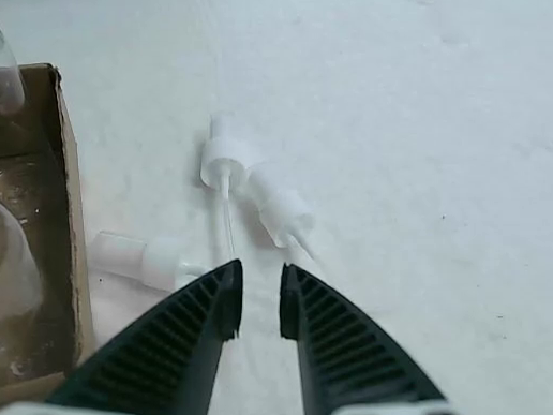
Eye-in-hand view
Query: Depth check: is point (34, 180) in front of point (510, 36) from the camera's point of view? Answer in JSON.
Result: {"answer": true}
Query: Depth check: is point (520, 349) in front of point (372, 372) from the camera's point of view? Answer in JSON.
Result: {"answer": false}
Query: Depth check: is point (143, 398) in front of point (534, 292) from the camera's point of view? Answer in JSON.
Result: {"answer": true}
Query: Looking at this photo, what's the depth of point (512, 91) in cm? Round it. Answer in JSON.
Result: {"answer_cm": 34}
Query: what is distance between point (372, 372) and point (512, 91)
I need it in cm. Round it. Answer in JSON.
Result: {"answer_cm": 31}
